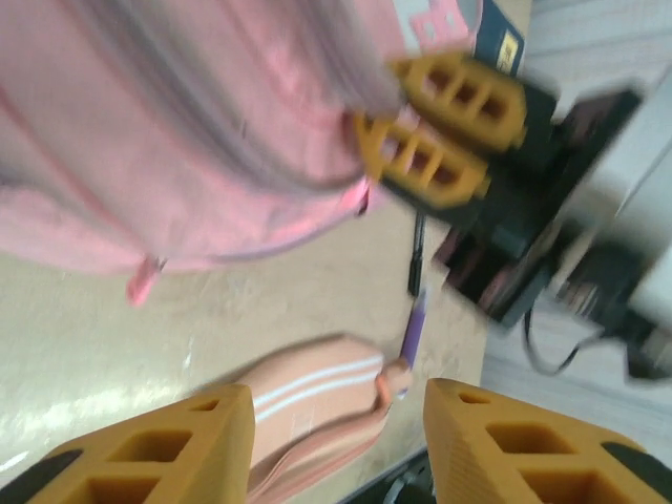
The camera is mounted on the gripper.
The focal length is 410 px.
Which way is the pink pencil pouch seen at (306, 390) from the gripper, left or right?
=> The pink pencil pouch seen at (306, 390)? left.
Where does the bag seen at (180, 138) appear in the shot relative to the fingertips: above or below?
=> The bag seen at (180, 138) appears above the fingertips in the shot.
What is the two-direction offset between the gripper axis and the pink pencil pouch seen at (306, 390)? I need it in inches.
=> It's 0.9 in to the left and 7.3 in down.
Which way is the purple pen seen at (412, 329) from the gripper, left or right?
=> The purple pen seen at (412, 329)? right.
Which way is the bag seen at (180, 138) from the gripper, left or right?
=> The bag seen at (180, 138)? left.
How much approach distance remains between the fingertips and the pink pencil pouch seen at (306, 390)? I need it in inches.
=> Close to 7.4 in.
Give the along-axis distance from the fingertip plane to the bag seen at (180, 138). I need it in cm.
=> Still 6.9 cm.
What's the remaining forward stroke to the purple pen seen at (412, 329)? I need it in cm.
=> Estimated 30.7 cm.
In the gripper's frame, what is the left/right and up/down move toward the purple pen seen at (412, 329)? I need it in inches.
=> In the gripper's own frame, pointing the fingers straight at the purple pen seen at (412, 329) calls for a shift of 3.4 in to the right and 8.3 in down.
